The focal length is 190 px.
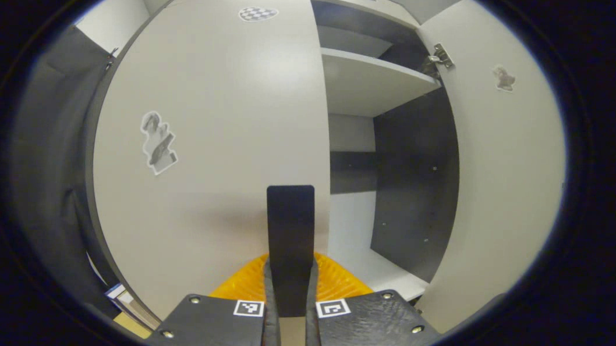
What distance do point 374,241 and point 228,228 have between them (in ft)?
1.55

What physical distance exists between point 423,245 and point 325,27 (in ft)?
1.83

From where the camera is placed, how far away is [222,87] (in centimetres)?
13.5

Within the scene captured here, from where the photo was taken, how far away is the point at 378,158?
0.48 meters

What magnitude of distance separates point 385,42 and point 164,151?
47.4 centimetres

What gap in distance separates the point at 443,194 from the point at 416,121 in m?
0.17

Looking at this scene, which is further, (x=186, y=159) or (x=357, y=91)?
(x=357, y=91)

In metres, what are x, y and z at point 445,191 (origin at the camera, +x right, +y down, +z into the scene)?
(0.249, 0.042, 0.268)

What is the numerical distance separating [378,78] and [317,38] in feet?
0.49

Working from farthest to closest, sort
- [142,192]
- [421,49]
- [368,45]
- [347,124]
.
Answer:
1. [347,124]
2. [368,45]
3. [421,49]
4. [142,192]

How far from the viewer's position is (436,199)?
0.29 m

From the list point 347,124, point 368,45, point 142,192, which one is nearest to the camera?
point 142,192

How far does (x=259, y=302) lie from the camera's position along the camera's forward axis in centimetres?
7.4

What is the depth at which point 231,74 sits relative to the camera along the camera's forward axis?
136 mm

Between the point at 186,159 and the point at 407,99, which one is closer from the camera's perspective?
the point at 186,159

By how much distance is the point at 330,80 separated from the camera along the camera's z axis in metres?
0.28

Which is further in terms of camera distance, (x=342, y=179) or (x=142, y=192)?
(x=342, y=179)

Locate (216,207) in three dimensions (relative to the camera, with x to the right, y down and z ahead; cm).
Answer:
(-7.4, 3.4, 13.7)

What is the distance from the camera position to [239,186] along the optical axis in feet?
0.46

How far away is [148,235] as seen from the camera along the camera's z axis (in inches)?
4.74

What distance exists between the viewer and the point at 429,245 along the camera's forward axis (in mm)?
292

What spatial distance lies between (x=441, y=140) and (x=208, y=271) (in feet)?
1.30

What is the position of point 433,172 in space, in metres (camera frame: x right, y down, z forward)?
(0.240, 0.003, 0.297)
